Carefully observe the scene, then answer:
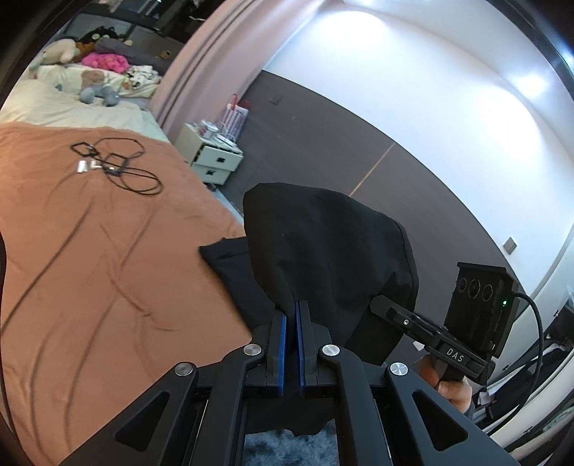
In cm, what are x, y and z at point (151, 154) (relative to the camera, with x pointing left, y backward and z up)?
(50.9, -65.5, 34.8)

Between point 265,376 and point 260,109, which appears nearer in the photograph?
point 265,376

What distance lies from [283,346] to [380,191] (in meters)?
1.264

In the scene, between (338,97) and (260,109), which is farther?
(260,109)

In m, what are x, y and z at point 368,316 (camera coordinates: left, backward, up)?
(-0.062, -0.161, -0.054)

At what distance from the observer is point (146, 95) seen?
980 millimetres

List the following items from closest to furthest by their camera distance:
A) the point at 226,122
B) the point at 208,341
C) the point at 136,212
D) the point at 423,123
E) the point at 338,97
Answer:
the point at 208,341, the point at 136,212, the point at 423,123, the point at 338,97, the point at 226,122

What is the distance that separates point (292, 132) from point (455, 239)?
122.9cm

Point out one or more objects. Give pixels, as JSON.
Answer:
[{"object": "orange-brown sheet", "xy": [90, 251]}, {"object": "blue rug", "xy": [287, 445]}, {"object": "black pants", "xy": [323, 251]}]

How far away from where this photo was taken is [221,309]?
0.432m

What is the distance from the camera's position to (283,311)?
0.361ft

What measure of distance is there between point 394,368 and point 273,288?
7.4cm

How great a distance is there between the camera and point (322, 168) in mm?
1307

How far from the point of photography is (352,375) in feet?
0.204

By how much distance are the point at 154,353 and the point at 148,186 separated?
465mm

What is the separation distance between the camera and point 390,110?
105.3cm

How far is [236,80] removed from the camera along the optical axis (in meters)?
1.247

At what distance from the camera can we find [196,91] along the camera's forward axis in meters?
1.135
